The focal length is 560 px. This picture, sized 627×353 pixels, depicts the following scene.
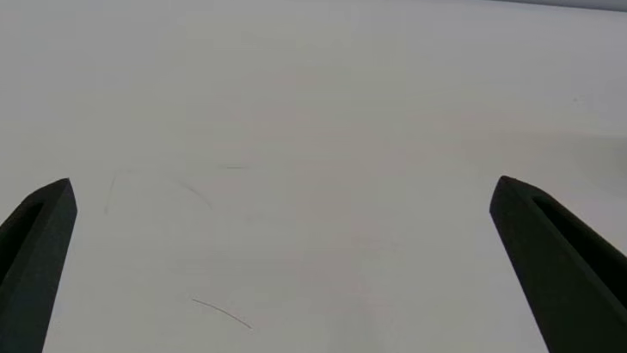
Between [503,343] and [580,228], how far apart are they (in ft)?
0.531

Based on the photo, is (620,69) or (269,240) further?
(620,69)

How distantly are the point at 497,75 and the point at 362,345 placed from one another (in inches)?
12.44

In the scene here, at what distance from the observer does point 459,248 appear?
299mm

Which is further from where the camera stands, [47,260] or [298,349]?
[298,349]

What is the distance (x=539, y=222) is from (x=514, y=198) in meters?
0.011

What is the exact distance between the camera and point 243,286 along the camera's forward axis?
0.835 ft

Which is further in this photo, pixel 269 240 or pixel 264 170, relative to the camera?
pixel 264 170

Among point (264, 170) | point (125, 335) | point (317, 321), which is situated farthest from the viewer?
point (264, 170)

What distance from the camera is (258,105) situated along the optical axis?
1.287 ft

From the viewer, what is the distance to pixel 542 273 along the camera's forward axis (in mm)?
107

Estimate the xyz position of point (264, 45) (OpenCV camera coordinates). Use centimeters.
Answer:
(-4.3, -11.0, 47.5)

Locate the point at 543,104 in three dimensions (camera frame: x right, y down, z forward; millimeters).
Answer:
(172, -54, 450)

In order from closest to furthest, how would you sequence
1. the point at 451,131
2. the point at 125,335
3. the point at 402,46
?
the point at 125,335 → the point at 451,131 → the point at 402,46

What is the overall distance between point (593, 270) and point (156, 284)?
7.68 inches

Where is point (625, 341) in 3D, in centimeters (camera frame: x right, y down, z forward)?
(4.5, 2.4, 8.3)

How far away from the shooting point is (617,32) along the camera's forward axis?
1.971 feet

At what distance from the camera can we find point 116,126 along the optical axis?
347 millimetres

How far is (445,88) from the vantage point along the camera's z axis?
1.481 feet

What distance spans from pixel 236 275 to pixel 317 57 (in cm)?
25.7

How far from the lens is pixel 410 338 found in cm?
24.5

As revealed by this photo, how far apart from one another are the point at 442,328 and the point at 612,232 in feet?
0.449

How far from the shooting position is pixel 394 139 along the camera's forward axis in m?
0.379
